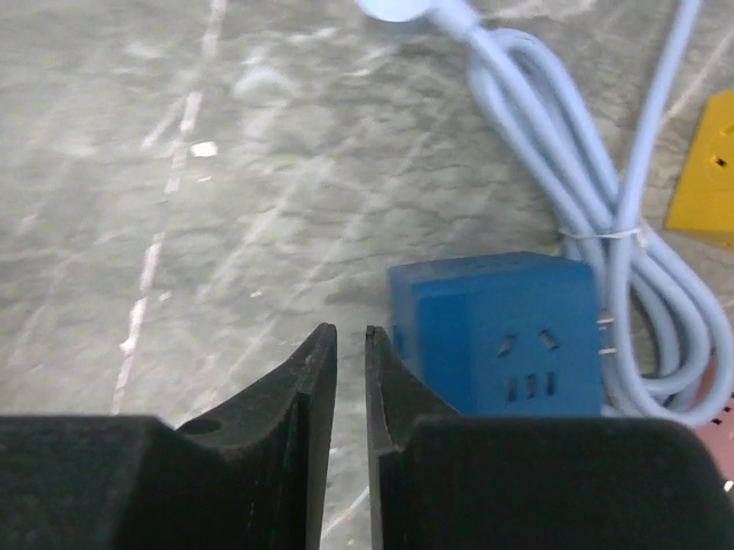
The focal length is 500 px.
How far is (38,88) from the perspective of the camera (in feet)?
0.614

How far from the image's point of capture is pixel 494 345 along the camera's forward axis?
0.153m

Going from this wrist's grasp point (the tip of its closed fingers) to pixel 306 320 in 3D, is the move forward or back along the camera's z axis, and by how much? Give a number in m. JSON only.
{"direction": "forward", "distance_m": 0.058}

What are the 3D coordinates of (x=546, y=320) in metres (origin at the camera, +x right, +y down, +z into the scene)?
(0.056, 0.014, 0.155)

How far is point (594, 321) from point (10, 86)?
0.743ft

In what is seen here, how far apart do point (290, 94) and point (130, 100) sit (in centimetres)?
6.2

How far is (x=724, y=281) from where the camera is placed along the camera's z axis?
0.221 m

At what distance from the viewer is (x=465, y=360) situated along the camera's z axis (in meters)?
0.152

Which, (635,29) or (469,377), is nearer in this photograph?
(469,377)

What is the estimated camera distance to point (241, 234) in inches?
7.90

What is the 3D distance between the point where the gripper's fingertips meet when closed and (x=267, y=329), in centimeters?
6.7

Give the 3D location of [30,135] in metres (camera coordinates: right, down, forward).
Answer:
(-0.129, -0.053, 0.189)

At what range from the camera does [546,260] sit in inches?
6.90

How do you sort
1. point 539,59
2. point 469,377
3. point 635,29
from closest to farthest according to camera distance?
point 469,377 → point 539,59 → point 635,29

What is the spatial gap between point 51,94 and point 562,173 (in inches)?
7.79

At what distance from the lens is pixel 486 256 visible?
206 mm

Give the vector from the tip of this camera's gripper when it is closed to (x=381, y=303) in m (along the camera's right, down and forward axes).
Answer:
(0.011, -0.006, 0.060)

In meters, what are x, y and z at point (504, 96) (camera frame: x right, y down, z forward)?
(0.051, -0.067, 0.186)

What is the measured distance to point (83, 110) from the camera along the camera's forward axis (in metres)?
0.190

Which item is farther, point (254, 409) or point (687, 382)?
point (687, 382)

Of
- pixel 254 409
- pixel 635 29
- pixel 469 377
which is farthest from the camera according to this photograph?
pixel 635 29

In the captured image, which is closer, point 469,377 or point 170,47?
point 469,377

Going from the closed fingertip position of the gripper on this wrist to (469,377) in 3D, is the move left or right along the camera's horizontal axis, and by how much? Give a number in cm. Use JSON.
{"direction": "right", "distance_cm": 3.7}

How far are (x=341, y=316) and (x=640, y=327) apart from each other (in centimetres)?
13.3

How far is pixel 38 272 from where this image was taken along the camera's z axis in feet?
0.641

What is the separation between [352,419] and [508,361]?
0.284 ft

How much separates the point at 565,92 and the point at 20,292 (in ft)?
0.736
